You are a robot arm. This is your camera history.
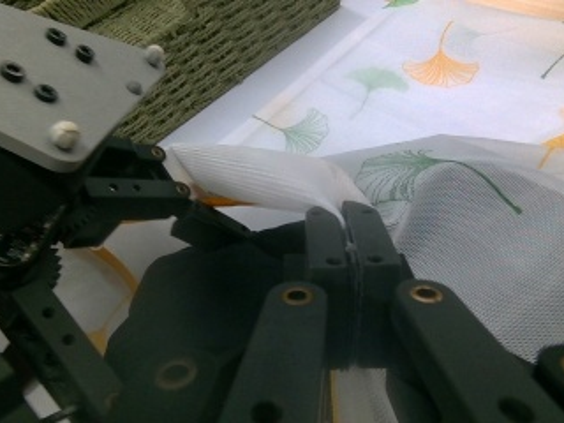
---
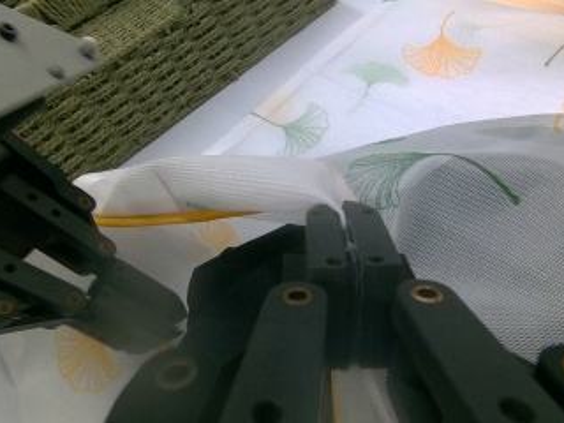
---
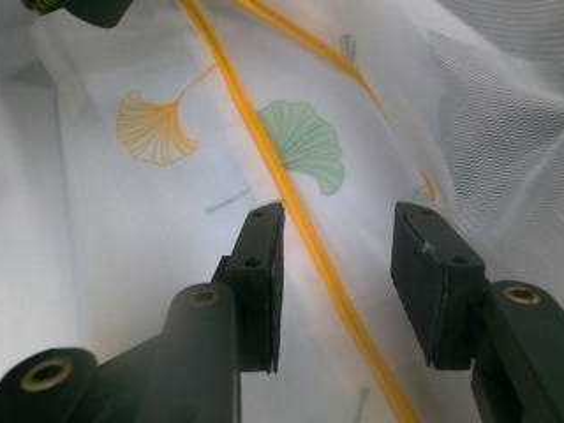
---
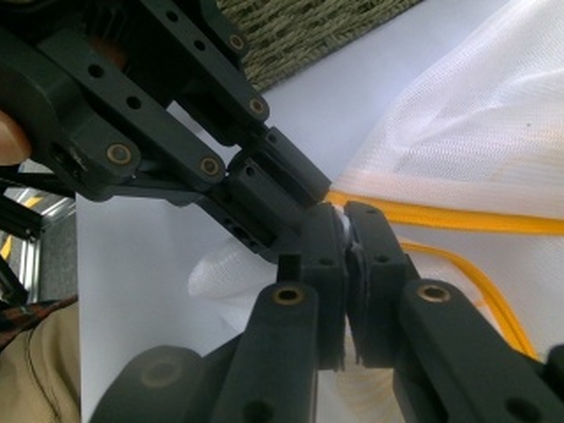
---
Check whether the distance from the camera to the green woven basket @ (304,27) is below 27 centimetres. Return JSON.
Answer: {"answer": true}
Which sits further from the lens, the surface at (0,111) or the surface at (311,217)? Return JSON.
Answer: {"answer": "surface at (311,217)"}
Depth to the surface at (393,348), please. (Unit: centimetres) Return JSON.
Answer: {"answer_cm": 8.3}
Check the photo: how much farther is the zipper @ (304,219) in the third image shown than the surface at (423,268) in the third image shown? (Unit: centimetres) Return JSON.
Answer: {"answer_cm": 6.6}
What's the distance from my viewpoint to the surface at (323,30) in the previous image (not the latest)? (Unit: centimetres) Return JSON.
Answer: {"answer_cm": 17.3}
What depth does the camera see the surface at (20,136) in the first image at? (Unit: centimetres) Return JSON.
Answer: {"answer_cm": 8.0}
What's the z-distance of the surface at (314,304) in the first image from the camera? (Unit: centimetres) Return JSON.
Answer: {"answer_cm": 7.0}
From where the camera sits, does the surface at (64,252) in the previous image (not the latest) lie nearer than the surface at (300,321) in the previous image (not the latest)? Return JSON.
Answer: {"answer": false}
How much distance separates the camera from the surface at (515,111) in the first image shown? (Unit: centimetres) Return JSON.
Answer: {"answer_cm": 25.2}
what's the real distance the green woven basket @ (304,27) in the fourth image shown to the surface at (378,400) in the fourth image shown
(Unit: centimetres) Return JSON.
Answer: {"answer_cm": 17.6}
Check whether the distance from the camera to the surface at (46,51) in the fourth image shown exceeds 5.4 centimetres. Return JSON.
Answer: {"answer": true}
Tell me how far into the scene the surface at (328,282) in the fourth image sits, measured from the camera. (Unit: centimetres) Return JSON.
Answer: {"answer_cm": 8.1}
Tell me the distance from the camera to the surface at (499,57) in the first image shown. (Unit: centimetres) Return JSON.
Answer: {"answer_cm": 28.3}
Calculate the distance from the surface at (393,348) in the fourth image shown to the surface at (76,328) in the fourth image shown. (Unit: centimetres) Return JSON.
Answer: {"answer_cm": 30.5}
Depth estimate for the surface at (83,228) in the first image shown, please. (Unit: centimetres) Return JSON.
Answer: {"answer_cm": 13.9}
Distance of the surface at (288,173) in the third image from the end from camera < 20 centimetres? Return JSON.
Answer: {"answer": true}
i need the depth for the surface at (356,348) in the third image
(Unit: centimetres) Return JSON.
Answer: {"answer_cm": 11.8}
